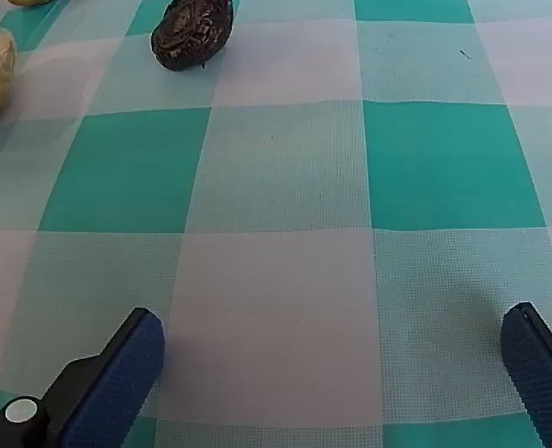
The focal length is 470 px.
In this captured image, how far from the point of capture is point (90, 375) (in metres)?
0.085

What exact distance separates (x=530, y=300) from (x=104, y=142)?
0.157 m

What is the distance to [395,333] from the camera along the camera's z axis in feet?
0.387

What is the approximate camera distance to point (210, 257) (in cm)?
13.8

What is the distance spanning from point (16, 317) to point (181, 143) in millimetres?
84

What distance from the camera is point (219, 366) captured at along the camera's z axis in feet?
0.391

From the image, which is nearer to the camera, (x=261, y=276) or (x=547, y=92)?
(x=261, y=276)

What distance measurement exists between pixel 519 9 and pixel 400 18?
0.196 ft

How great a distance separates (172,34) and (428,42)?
10.9 centimetres

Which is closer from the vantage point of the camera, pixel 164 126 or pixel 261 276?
pixel 261 276

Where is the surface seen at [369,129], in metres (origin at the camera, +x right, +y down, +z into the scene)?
(0.032, -0.033, 0.159)

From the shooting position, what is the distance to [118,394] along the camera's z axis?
0.297ft

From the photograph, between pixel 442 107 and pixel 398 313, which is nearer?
pixel 398 313

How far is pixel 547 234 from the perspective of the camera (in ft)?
0.418

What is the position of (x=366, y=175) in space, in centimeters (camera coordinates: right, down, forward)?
(2.9, -1.6, 14.8)

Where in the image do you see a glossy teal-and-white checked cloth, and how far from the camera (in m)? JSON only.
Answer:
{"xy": [445, 159], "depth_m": 0.148}

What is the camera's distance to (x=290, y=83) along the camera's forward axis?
17.7 cm

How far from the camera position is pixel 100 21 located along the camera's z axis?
224mm
